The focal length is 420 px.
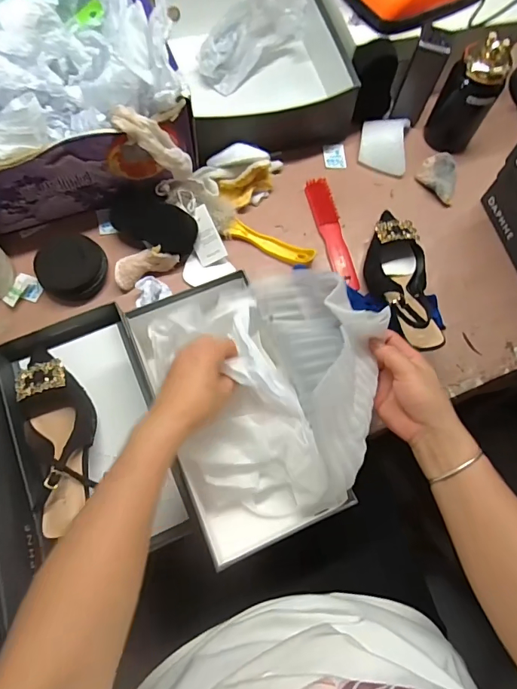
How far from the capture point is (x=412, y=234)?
0.59 metres

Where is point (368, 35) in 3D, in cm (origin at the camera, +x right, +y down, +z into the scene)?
(16.1, -45.1, 61.7)

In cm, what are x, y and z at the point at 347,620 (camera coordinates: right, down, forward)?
(8.1, 25.1, 38.6)

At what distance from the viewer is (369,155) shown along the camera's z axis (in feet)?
2.22

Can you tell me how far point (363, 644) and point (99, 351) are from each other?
1.520 feet

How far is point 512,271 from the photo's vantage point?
2.048 ft

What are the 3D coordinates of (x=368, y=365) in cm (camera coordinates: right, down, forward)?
(11.7, 2.3, 45.0)

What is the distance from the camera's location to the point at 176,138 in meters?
0.58

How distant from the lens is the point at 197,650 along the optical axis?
1.383ft

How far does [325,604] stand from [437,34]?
29.69 inches

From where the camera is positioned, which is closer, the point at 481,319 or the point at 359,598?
the point at 359,598

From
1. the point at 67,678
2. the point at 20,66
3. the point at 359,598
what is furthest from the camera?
the point at 20,66

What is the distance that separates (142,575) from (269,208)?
51.8 centimetres

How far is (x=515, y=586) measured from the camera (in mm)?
350

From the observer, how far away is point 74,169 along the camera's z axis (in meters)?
0.55

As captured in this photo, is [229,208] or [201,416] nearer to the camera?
[201,416]

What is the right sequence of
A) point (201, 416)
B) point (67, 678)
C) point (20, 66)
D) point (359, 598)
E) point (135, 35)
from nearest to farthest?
point (67, 678) < point (201, 416) < point (359, 598) < point (20, 66) < point (135, 35)

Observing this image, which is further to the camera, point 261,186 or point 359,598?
point 261,186

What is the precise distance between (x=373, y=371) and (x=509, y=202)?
357 millimetres

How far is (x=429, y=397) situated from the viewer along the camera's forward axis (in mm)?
417

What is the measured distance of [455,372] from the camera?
58.0 cm

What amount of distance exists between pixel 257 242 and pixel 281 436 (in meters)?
0.30

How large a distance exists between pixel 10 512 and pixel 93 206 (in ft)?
1.40
